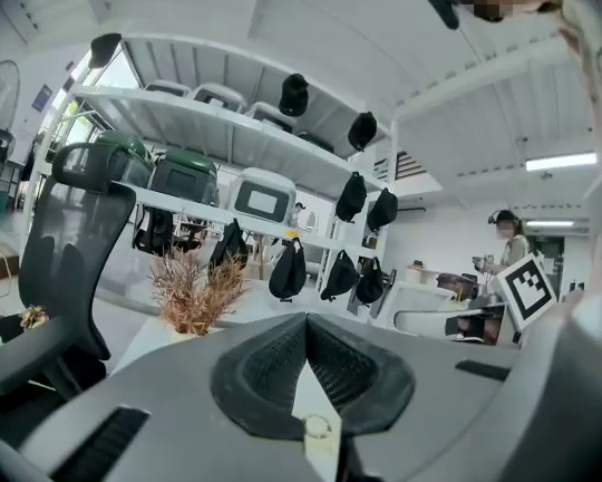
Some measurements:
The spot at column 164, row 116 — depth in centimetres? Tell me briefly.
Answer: Approximately 57.3 cm.
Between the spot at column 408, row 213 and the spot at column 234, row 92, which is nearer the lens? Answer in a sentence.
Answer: The nearer one is the spot at column 234, row 92.
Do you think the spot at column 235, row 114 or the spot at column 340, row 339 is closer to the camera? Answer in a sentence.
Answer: The spot at column 340, row 339 is closer.
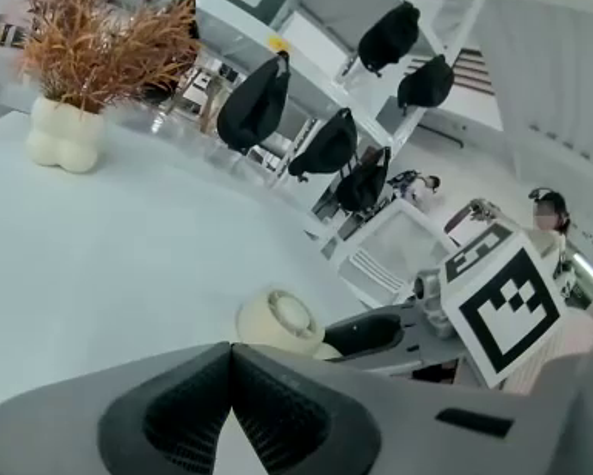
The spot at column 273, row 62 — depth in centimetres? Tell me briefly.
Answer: Approximately 48.4 cm.
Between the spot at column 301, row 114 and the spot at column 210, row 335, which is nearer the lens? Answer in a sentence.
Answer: The nearer one is the spot at column 210, row 335.
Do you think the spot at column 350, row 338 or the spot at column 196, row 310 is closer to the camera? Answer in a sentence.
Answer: The spot at column 196, row 310 is closer.
